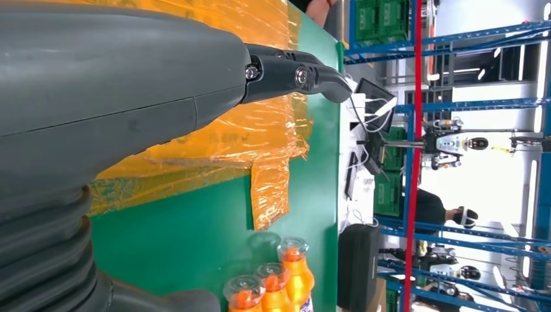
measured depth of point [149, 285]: 31 cm.
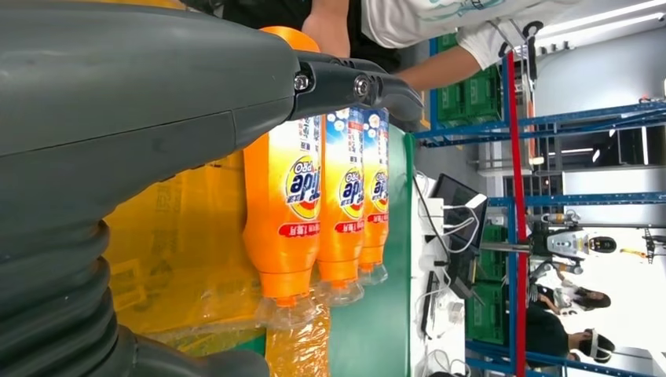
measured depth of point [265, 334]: 39 cm.
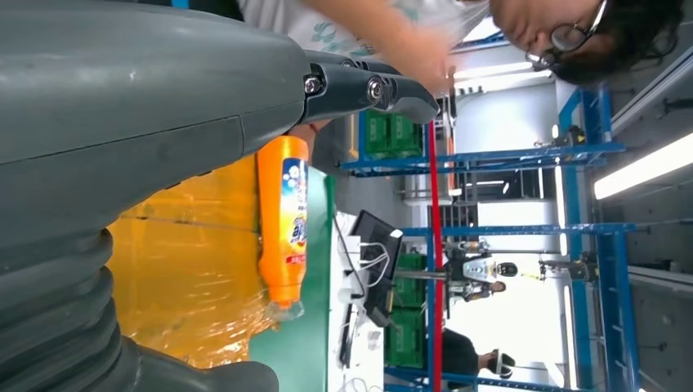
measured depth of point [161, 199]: 39 cm.
